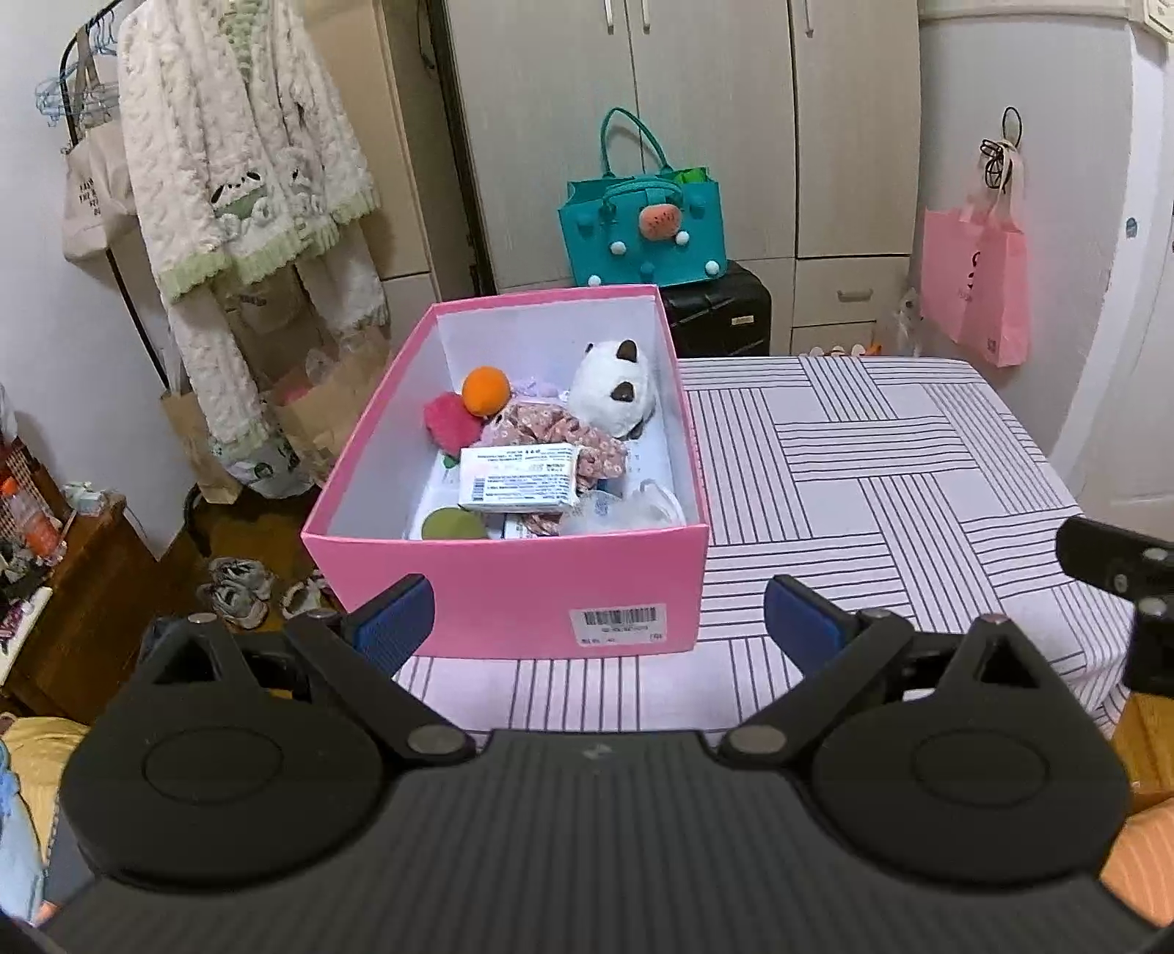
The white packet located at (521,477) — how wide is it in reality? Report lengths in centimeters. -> Close to 4.5cm.
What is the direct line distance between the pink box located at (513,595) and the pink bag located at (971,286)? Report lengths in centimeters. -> Approximately 107.5cm.
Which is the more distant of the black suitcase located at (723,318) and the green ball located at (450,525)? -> The black suitcase sits farther back.
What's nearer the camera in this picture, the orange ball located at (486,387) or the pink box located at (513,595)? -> The pink box is closer.
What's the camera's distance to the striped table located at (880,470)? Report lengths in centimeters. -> Looks like 40.7cm.
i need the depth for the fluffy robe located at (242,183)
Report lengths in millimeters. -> Looks like 711mm.
